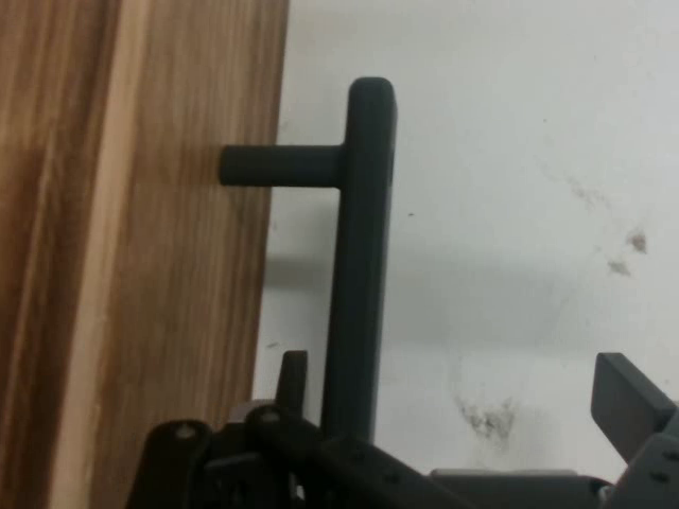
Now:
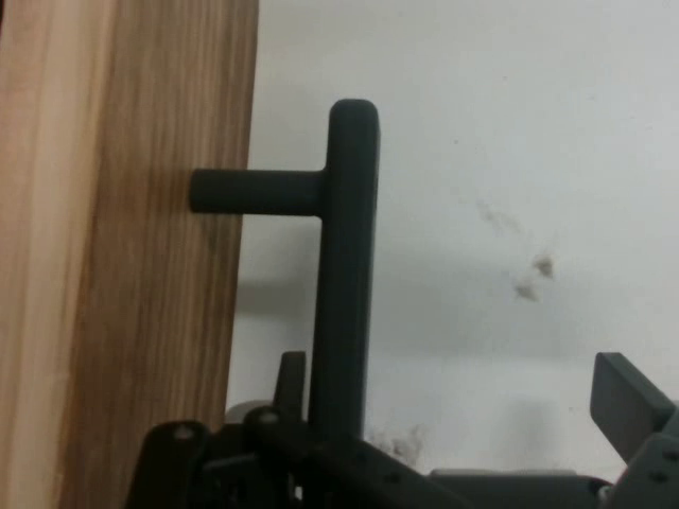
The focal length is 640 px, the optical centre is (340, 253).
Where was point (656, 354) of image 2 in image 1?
out of view
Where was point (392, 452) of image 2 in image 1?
[483, 424]
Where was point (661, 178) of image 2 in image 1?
out of view
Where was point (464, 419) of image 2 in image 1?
[556, 392]
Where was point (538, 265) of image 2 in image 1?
[631, 241]
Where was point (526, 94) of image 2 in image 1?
[617, 71]
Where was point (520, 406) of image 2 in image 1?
hidden
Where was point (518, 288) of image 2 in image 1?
[610, 264]
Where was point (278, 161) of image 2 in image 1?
hidden
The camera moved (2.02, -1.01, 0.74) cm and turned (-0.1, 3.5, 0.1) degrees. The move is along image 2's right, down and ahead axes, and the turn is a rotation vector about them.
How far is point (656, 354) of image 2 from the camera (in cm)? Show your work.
Same point in image 1: out of view, so can't triangulate
Estimated depth ≈ 23.2 cm
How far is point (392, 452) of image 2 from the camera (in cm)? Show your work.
Same point in image 1: (483, 424)
Lens distortion: small
Without the rotation = (483, 424) rotated by (0.1, -3.5, -0.1) degrees = (443, 421)
Parallax in x = 443 - 392 = 51 px
Pixels from centre = 443 - 340 = 103 px
Depth = (focal length × move right - pixels from centre × move ahead) / parallax = (640 × 2.02 - 103 × 0.74) / 51 = (1292.8 - 76.22) / 51 = 1216.58 / 51 = 23.9 cm
